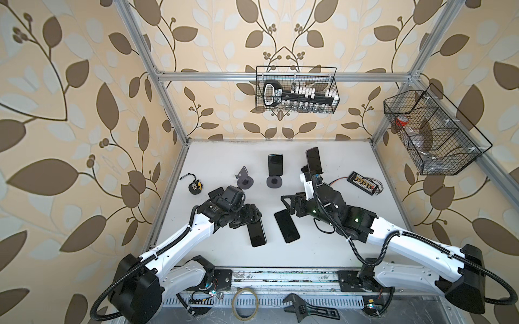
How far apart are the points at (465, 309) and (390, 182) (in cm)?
72.4
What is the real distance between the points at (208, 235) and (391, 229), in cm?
47.4
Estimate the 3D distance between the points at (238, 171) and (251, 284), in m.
0.49
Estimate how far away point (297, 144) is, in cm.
123.0
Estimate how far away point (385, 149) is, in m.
1.19
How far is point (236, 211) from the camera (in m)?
0.66
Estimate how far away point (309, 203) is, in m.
0.63
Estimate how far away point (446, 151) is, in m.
0.73
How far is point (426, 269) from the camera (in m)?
0.52
